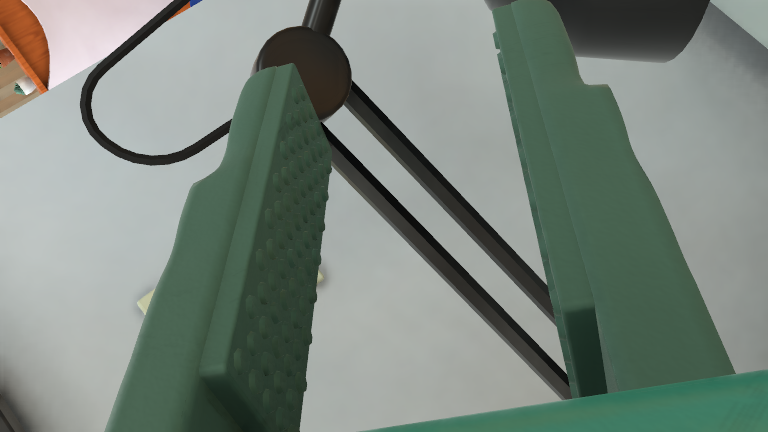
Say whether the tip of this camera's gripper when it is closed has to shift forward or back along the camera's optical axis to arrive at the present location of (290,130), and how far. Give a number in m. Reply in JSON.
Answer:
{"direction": "back", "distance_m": 0.023}

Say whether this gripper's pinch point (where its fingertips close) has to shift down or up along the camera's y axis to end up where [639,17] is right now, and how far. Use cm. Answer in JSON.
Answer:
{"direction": "up", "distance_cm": 3.3}

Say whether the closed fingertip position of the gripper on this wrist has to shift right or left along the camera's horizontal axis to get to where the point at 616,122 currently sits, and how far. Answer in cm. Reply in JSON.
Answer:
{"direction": "right", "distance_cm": 2.5}

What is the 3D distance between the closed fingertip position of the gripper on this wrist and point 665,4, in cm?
12.4

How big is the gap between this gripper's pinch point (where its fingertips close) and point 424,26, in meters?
0.493

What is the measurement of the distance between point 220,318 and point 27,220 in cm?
49.9

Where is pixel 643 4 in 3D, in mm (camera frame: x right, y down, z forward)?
(84, -69, 225)

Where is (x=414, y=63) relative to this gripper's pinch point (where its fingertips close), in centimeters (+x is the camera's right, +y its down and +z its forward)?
(2.2, -9.8, 45.7)

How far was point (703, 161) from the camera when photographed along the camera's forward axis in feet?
1.912

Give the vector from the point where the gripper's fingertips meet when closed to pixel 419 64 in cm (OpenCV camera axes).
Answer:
(2.6, -9.7, 45.7)

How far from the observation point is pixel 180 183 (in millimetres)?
539

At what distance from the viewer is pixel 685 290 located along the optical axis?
0.067 metres

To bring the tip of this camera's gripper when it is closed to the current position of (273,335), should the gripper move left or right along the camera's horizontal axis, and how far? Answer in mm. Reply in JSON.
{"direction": "left", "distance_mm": 19}

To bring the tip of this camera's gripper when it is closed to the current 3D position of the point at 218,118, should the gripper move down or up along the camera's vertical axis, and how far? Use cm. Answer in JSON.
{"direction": "up", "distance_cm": 4.6}

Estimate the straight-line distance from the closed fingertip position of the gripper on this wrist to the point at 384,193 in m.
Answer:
0.141

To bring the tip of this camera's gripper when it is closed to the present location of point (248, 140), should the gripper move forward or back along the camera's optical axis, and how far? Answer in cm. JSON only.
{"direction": "back", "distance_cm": 3.0}

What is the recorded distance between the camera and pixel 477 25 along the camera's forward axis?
621 millimetres

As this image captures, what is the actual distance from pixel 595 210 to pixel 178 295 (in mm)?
52

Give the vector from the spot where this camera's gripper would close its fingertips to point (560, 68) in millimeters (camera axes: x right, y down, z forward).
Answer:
(22, 11, -40)

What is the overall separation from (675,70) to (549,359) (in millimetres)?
415
